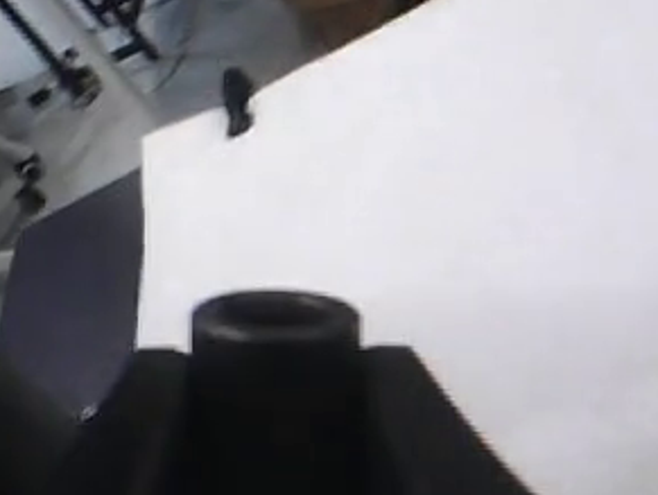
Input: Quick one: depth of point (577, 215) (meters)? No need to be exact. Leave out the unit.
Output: 0.55
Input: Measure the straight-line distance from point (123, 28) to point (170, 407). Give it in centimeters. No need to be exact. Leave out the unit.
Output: 295
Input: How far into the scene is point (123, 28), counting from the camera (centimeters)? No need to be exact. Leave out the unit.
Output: 294
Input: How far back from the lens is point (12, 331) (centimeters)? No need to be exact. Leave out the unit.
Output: 76
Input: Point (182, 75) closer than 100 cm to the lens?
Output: no
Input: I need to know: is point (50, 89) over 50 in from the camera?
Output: yes
